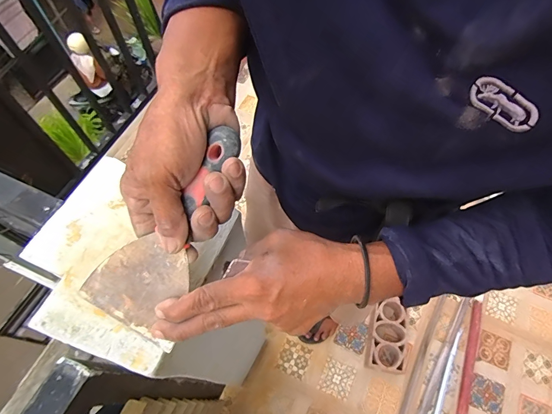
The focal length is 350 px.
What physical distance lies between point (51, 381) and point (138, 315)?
98mm

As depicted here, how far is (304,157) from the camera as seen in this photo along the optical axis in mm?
374

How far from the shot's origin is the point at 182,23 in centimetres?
29.4

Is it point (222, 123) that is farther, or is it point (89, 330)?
point (89, 330)

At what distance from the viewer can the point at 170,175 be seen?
257 mm

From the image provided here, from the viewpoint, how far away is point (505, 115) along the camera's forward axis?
17.9cm

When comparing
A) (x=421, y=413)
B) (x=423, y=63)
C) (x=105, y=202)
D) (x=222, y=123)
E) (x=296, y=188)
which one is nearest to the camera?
(x=423, y=63)

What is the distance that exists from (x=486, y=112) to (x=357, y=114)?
0.292 feet

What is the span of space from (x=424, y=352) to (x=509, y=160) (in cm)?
117.4

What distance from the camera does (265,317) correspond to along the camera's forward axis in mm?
296

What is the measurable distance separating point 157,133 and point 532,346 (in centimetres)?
148.7

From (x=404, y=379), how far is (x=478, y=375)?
0.266 m

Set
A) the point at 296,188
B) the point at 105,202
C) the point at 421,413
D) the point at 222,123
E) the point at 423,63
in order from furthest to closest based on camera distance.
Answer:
the point at 421,413 → the point at 296,188 → the point at 105,202 → the point at 222,123 → the point at 423,63

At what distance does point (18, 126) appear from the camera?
3.893 feet

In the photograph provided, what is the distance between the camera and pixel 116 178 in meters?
0.404

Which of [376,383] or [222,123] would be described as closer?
[222,123]

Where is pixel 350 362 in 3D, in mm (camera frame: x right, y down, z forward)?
(261, 546, 1171)

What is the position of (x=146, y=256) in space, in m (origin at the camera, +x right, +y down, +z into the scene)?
(-0.113, 0.044, 0.311)

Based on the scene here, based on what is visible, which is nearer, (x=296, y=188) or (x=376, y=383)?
(x=296, y=188)

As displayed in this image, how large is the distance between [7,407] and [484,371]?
7.496 ft

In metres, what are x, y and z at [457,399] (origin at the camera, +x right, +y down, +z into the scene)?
(0.606, 0.643, 1.089)

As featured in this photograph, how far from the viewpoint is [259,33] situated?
0.929 ft

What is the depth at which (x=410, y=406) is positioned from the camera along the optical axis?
3.573 ft
